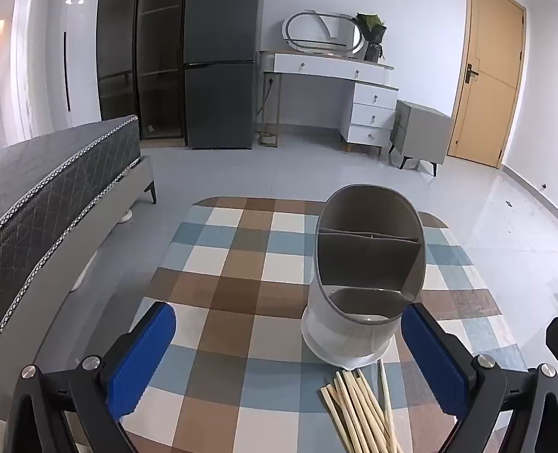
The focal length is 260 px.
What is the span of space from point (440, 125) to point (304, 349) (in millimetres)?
1847

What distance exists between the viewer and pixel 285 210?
1.811 feet

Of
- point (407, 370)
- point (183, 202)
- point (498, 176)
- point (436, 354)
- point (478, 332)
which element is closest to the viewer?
point (436, 354)

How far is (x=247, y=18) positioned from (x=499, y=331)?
6.167ft

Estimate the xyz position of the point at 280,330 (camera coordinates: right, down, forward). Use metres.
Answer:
(0.001, 0.132, 0.319)

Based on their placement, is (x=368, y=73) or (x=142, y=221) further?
(x=368, y=73)

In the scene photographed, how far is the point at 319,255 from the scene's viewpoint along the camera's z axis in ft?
0.84

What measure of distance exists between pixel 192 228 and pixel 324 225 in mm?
313

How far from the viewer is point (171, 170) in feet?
5.05

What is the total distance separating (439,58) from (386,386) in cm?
264.6

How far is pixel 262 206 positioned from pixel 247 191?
31.99 inches

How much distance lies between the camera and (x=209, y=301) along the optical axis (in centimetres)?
35.1

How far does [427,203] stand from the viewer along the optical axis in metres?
1.38

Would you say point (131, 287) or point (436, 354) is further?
point (131, 287)

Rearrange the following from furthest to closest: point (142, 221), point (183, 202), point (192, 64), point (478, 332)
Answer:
point (192, 64) → point (183, 202) → point (142, 221) → point (478, 332)

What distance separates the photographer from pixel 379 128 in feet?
5.86

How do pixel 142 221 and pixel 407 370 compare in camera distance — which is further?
pixel 142 221

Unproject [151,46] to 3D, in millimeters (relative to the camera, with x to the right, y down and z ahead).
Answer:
(-937, -1317, 1433)

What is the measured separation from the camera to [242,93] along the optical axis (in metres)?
1.61

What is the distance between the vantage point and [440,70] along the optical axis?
5.881 feet

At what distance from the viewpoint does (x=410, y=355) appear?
0.28 metres

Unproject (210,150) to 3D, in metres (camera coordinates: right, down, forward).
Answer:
(-0.497, -0.548, 1.822)

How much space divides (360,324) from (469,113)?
2871 millimetres
